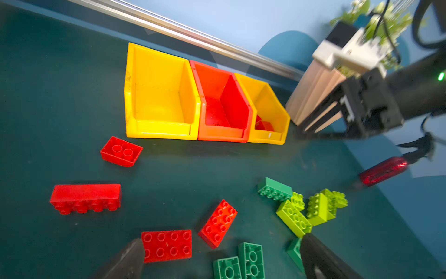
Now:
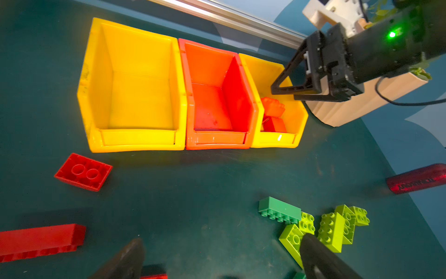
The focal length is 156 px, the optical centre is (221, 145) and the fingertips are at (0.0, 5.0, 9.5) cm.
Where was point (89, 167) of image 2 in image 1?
[125, 147]
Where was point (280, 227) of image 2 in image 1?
[276, 205]
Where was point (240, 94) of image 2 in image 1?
[237, 101]
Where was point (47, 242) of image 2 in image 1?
[101, 194]
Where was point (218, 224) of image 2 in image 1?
[226, 199]
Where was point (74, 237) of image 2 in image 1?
[119, 194]
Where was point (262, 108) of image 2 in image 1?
[255, 110]
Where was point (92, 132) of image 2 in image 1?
[131, 119]
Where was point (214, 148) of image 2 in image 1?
[219, 140]
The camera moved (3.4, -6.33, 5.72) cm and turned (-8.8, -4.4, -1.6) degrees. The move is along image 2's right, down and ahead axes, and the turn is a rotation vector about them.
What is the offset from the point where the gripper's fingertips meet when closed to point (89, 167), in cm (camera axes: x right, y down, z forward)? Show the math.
In image 1: (125, 147)
Lens distortion: small
Without the rotation = (125, 147) rotated by (8.8, 4.4, 1.6) degrees = (140, 121)
Shift in x = 140 - 89 = 51 px
Pixels from centre = 140 - 221 = -81 px
Depth = (focal length · move right - pixels from centre · move ahead) / shift = (156 · 3.4 - (-81) · 5.72) / 51 = (530.4 - (-463.32)) / 51 = 993.72 / 51 = 19.5 cm
Right of the camera ≈ -16.4 cm
Down from the camera ≈ 2.6 cm
Offset = (right, down, depth) - fingertips = (-16.4, 2.6, 19.5) - (0.0, 5.0, 9.5) = (-16.4, -2.4, 10.0) cm
Between the fingers? no
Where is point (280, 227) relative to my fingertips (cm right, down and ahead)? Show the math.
In image 1: (276, 205)
Lens distortion: small
Without the rotation = (276, 205) rotated by (8.8, 4.4, 1.6) degrees = (286, 182)
Shift in y = 182 - 227 = -45 px
Pixels from centre = 182 - 145 = 37 px
Depth = (focal length · move down - pixels from centre · move ahead) / shift = (156 · (-6.33) - 37 · 5.72) / (-45) = (-987.48 - 211.64) / (-45) = -1199.12 / (-45) = 26.6 cm
Right of the camera ≈ 10.1 cm
Down from the camera ≈ 13.1 cm
Offset = (right, down, depth) - fingertips = (10.1, 13.1, 26.6) - (0.0, 5.0, 9.5) = (10.1, 8.1, 17.1) cm
Between the fingers? no
